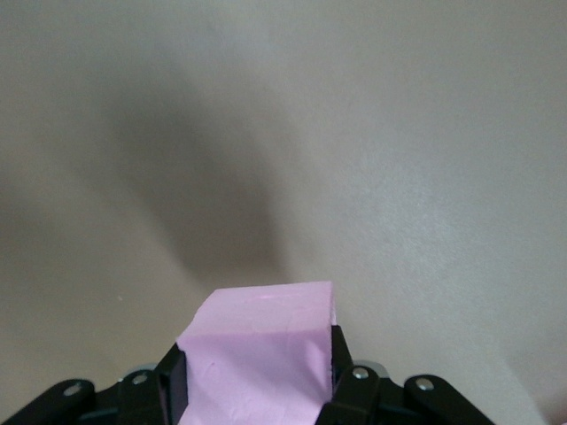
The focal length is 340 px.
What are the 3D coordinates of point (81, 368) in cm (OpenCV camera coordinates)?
(-17.8, 13.5, 29.6)

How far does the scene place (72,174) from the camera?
0.862 feet

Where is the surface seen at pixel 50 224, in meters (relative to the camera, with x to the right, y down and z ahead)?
(-0.189, 0.008, 0.272)

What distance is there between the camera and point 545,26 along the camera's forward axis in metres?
0.229

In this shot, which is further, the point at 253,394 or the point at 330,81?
the point at 330,81

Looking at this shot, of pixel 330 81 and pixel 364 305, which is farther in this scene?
pixel 364 305

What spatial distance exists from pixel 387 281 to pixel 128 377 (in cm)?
20.2

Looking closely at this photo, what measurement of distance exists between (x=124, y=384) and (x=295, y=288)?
0.285 ft

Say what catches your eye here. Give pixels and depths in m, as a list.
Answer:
- light pink block (257, 366): 0.128 m

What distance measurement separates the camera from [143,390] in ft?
0.345

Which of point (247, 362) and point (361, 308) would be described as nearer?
point (247, 362)

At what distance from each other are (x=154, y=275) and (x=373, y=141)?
7.86 inches

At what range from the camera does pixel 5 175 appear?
0.871ft

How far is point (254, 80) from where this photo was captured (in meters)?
0.244

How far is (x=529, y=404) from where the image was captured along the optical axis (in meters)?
0.280

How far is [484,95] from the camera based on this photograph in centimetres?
23.8

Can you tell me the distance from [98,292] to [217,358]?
0.653 ft

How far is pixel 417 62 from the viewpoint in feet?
0.775
